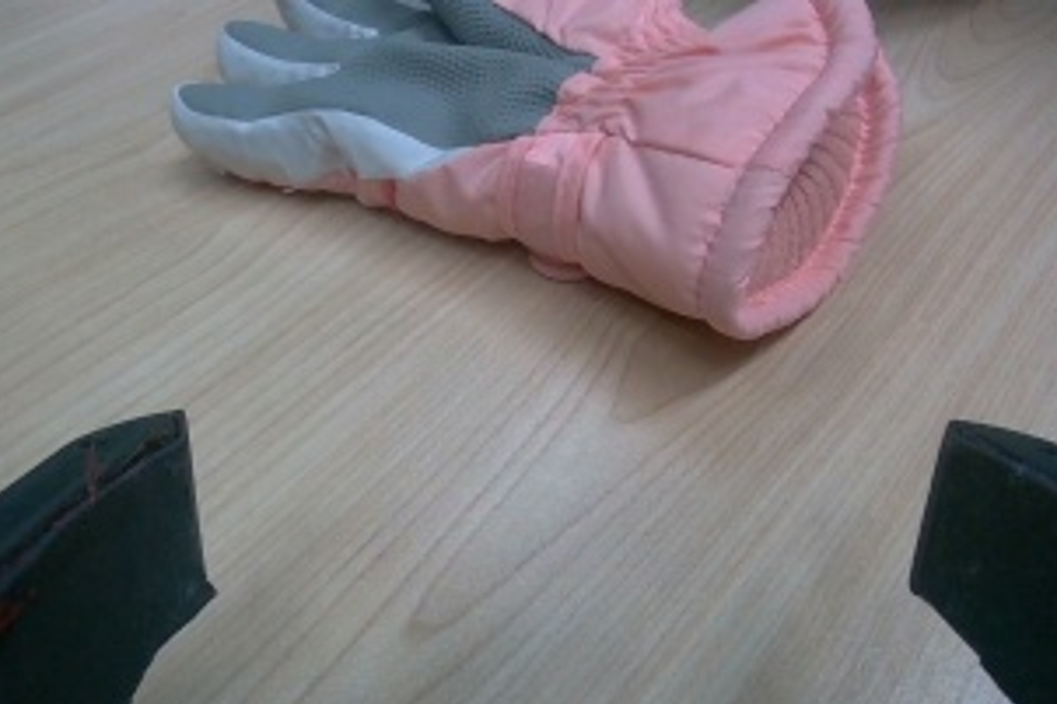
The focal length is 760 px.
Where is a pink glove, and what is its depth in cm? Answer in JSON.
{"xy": [614, 134], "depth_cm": 16.4}
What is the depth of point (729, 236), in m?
0.144
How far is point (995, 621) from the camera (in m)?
0.080
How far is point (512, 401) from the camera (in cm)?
16.2
